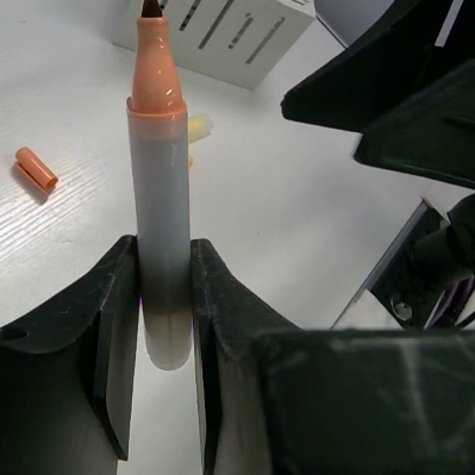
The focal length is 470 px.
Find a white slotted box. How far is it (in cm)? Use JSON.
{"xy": [235, 23], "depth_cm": 50.4}
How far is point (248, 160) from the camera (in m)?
0.537
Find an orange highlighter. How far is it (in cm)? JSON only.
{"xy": [158, 120], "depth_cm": 10.6}
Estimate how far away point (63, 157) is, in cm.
43.5
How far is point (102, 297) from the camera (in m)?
0.095
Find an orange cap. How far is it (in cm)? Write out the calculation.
Location: (29, 164)
Endpoints: (16, 152), (53, 188)
Size in the image = √((53 - 16)² + (188 - 152)²) = 52 px
Actual size ≈ 4.4 cm
Depth = focal length × actual size / size in the image = 470 × 4.4 / 52 = 39.8 cm
